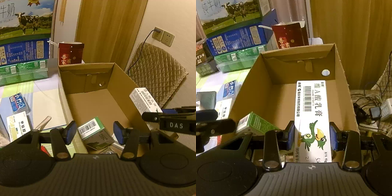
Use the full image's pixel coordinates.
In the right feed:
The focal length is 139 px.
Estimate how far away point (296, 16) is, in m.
1.319
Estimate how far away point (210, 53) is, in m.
0.499
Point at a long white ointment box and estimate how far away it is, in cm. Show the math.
Position in the image: (312, 111)
Edge pixels: (294, 122), (329, 121)
Apparent size = sqrt((329 - 294)^2 + (122 - 121)^2) = 35 px
Real size ≈ 3.4 cm
Depth = focal length * real size / apparent size = 139 * 3.4 / 35 = 13.5 cm
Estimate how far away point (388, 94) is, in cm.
71.3
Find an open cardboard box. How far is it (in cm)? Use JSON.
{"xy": [257, 82], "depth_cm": 33.8}
